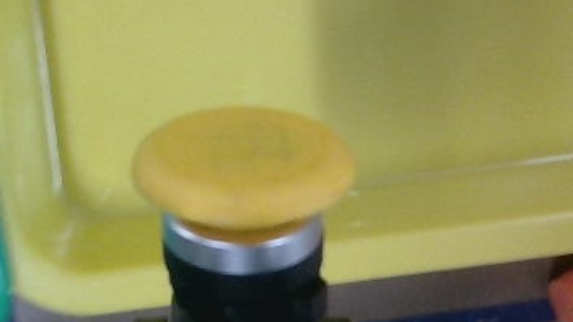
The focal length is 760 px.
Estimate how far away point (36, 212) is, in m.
0.247
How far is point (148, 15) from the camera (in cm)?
25.7
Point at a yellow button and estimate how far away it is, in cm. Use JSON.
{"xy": [238, 166], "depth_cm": 14.0}
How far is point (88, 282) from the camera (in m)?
0.242
